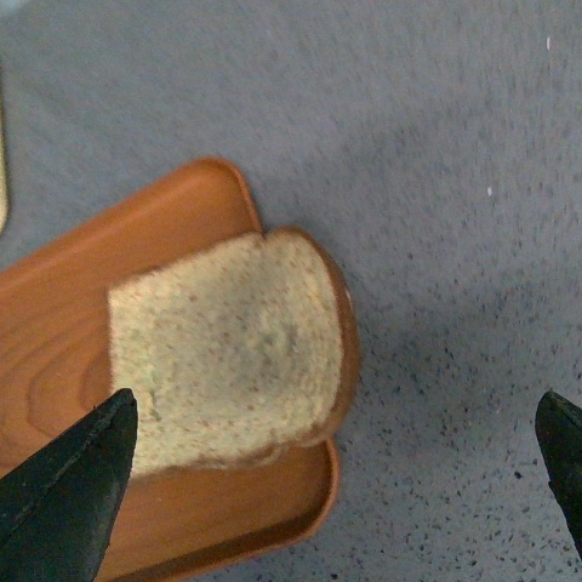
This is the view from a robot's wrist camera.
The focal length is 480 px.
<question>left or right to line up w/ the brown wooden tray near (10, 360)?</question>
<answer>left</answer>
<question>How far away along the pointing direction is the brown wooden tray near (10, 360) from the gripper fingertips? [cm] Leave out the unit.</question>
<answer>18.5</answer>
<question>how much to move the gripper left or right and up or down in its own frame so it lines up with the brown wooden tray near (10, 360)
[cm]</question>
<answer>left by 20.5; down by 13.2</answer>
